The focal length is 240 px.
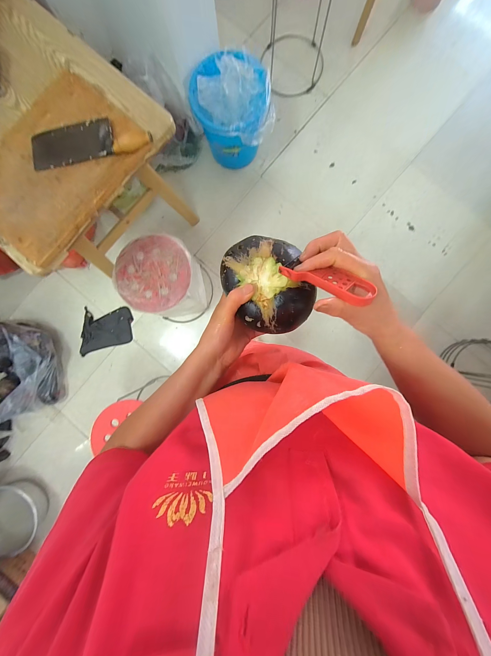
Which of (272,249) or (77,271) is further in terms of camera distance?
(77,271)

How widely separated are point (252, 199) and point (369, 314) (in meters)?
1.307

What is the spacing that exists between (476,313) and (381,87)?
1402 mm

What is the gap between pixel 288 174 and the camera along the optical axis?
134.7 cm

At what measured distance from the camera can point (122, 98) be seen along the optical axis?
67.7cm

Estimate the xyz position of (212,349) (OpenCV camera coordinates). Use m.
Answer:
(-0.044, 0.028, 0.319)

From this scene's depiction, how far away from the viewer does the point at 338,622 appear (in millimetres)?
115

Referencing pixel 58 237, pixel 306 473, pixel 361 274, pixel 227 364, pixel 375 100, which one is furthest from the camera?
pixel 375 100

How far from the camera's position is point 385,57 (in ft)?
4.595

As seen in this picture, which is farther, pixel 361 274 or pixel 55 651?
pixel 361 274

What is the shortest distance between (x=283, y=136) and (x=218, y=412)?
1675mm

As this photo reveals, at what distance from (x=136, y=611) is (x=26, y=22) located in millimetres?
1325

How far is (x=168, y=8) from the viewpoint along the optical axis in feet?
3.335

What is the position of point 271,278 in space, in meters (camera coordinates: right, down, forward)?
(0.032, -0.062, 0.295)

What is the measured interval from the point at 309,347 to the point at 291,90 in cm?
150.6

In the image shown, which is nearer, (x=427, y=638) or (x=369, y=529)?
(x=427, y=638)

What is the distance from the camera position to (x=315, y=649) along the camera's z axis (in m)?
0.110

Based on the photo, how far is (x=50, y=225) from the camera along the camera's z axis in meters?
0.642

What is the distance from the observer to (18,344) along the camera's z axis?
116.9cm

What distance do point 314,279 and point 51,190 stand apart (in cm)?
78.3

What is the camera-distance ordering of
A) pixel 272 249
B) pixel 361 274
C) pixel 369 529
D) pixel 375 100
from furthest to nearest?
pixel 375 100
pixel 272 249
pixel 361 274
pixel 369 529

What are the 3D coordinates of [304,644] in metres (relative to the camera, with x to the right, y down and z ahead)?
(0.028, 0.147, 0.111)

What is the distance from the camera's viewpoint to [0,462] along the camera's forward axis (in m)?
1.338
